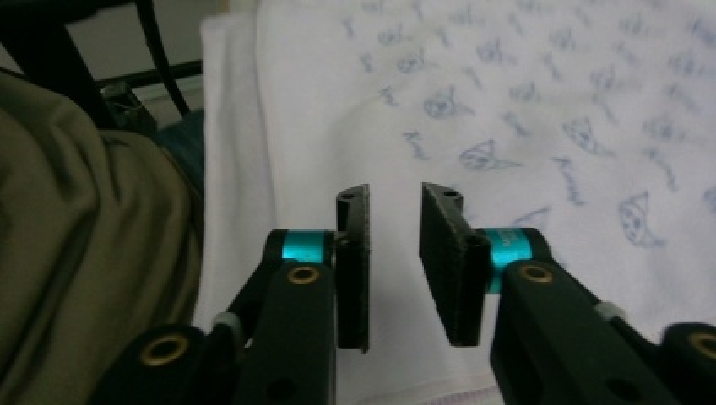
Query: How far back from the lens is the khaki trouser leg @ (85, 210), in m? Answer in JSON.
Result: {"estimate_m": 0.242}
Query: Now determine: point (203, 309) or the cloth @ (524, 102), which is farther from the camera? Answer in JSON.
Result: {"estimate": "cloth @ (524, 102)"}
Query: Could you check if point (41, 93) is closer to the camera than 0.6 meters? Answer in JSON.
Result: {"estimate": true}
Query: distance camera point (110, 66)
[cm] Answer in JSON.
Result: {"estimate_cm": 128.3}
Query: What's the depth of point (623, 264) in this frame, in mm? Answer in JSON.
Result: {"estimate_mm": 178}
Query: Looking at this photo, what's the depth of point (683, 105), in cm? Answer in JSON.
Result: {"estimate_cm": 23.5}
